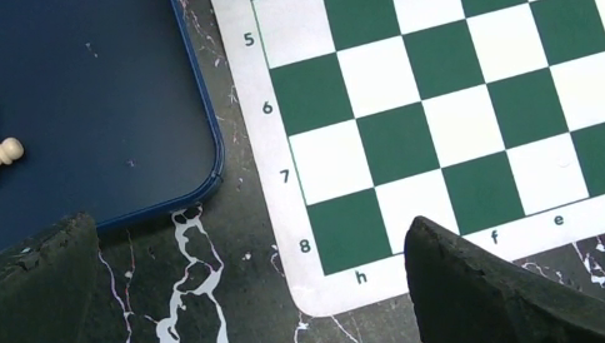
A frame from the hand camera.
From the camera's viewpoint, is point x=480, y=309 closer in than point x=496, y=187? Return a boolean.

True

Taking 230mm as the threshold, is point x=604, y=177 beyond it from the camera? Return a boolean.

True

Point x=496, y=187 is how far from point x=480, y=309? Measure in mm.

205mm

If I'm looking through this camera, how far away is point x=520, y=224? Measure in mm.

295mm

